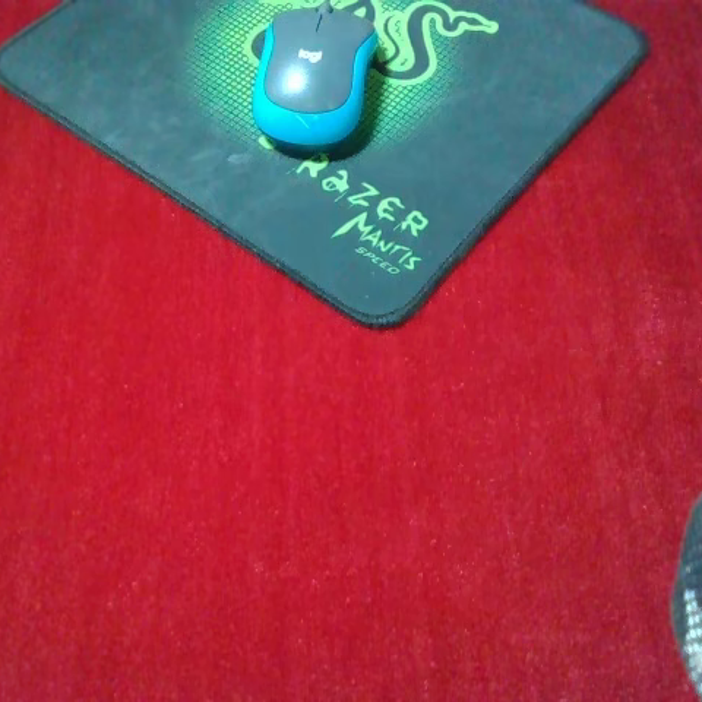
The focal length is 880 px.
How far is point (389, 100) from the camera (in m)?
0.462
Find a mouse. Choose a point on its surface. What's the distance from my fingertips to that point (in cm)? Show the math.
Where the fingertips would meet: at (298, 572), depth ≈ 12.4 cm
Mouse: at (309, 94), depth ≈ 42.4 cm
Forward = object depth - fingertip depth = 42.4 - 12.4 = 30.0 cm
Right of the fingertips ≈ 1.3 cm
Down from the fingertips ≈ -15.5 cm
Distance = √(forward² + right² + down²) = √(30.0² + 1.3² + (-15.5)²) = 33.8 cm
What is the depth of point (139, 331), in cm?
39.8
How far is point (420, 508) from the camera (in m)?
0.356
